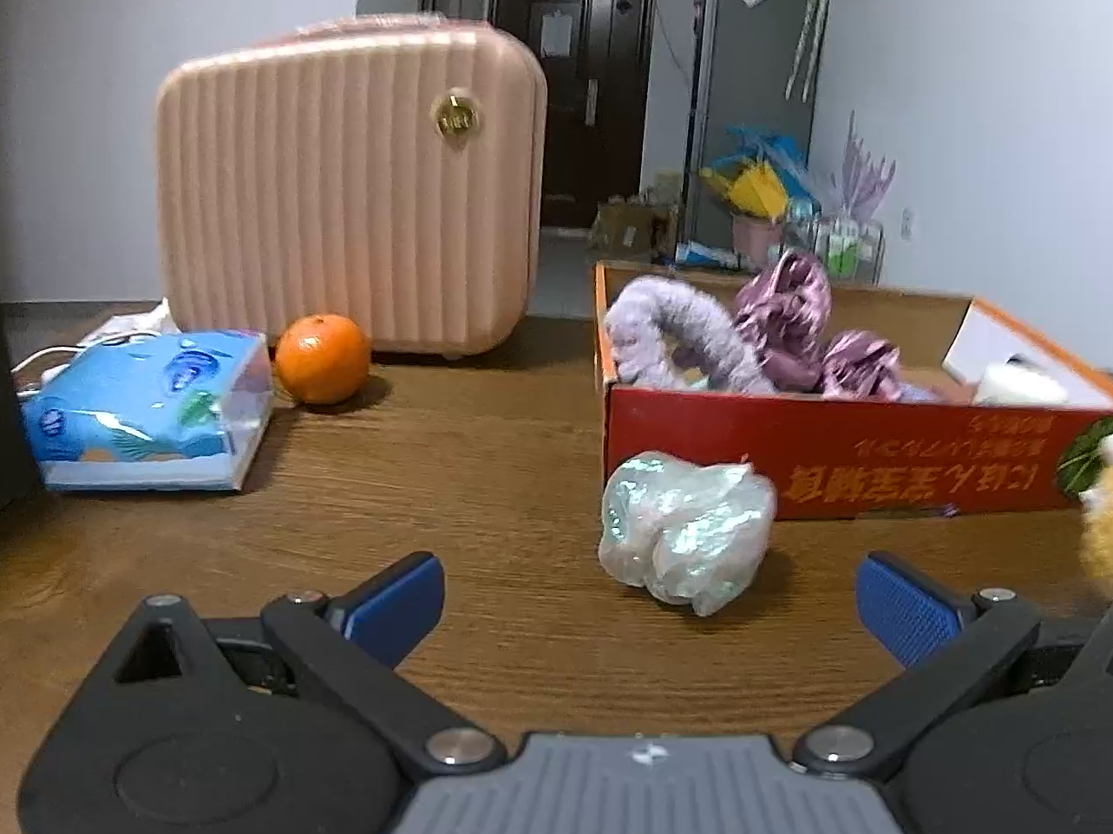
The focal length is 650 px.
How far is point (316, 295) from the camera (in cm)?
41.1
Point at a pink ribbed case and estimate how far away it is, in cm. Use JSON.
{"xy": [320, 172], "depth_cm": 37.4}
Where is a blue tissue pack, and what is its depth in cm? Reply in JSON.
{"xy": [166, 410], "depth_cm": 25.5}
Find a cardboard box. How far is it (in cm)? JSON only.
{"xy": [831, 458], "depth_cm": 29.3}
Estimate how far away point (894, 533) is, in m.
0.307
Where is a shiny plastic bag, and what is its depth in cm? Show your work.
Pixel: (687, 531)
Endpoints: (603, 523), (767, 545)
Size in the image = sqrt((767 - 603)^2 + (545 - 523)^2) = 165 px
Real size ≈ 6.2 cm
Distance from the camera = focal length * real size / size in the image = 650 * 6.2 / 165 = 24.4 cm
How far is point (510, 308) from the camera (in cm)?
44.1
